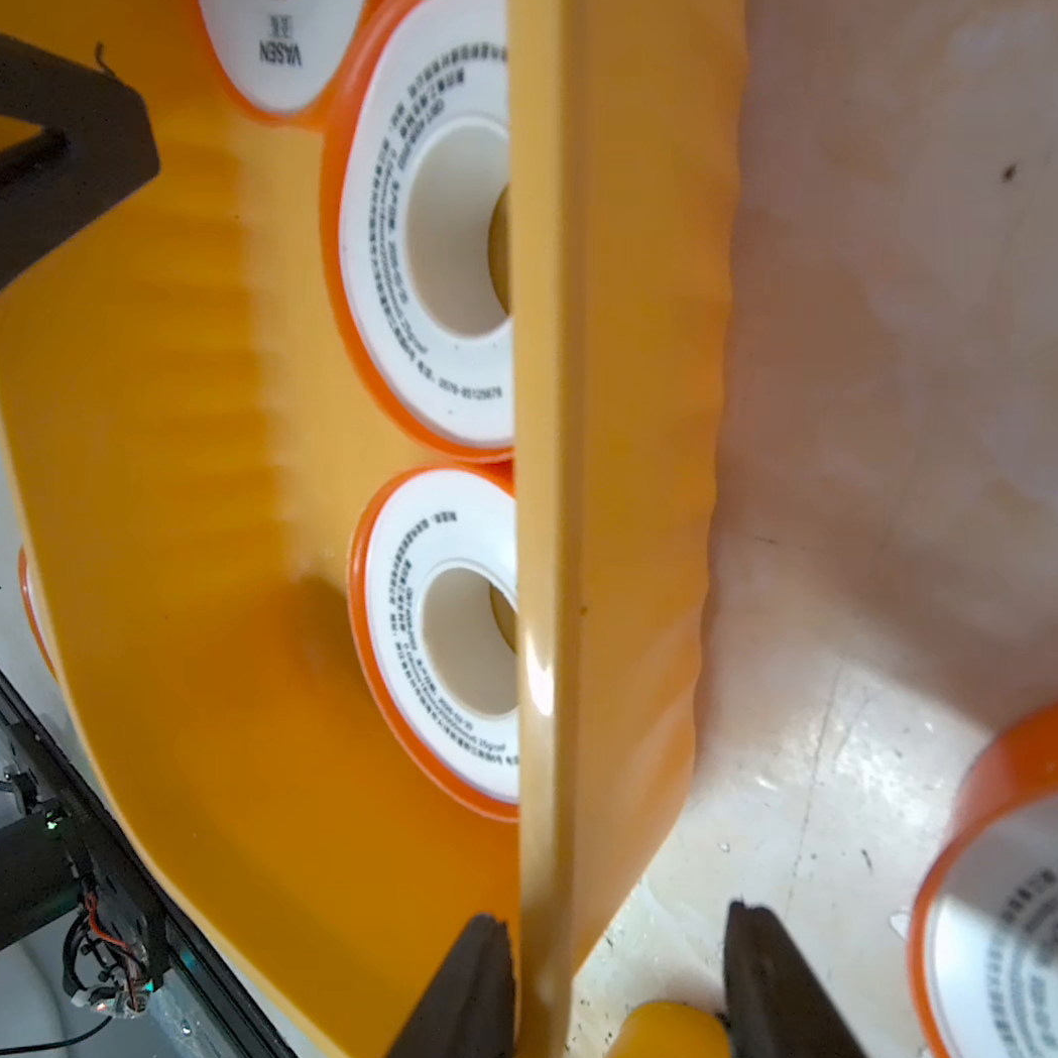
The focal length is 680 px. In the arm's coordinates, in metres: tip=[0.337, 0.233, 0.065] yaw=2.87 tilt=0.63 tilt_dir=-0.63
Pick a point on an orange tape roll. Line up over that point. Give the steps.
Orange tape roll: at (430, 595)
Spot straight below the gripper: (770, 775)
Offset right in the picture ≈ -0.072 m
Offset up in the picture ≈ 0.029 m
Picture right, in the arm's axes = (cos(yaw), sin(yaw)) = (cos(2.87), sin(2.87)) = (-0.963, 0.268)
Picture up, in the arm's axes = (-sin(yaw), cos(yaw)) = (-0.268, -0.963)
Move = offset right × picture right + offset up × picture up = -0.072 × (-0.963, 0.268) + 0.029 × (-0.268, -0.963) = (0.062, -0.047) m
New position = tip + move = (0.337, 0.233) + (0.062, -0.047) = (0.399, 0.186) m
Length of the move = √(0.062² + (-0.047)²) = 0.078 m
Already lined up (within 0.02 m)? 0.078 ≥ 0.02, so no
